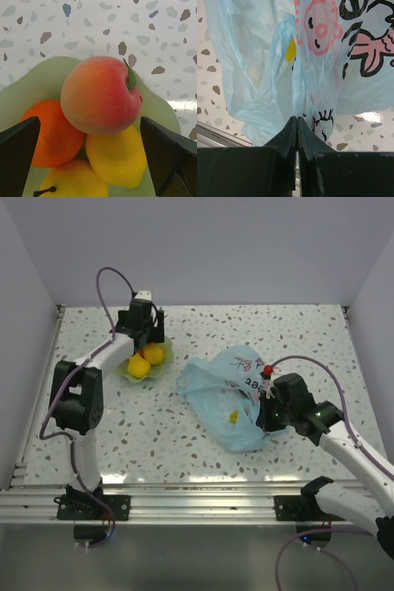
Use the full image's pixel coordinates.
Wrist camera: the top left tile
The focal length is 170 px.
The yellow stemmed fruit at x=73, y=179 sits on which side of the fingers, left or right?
Pretty sure it's left.

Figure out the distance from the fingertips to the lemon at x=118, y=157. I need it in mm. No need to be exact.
59 millimeters in a straight line.

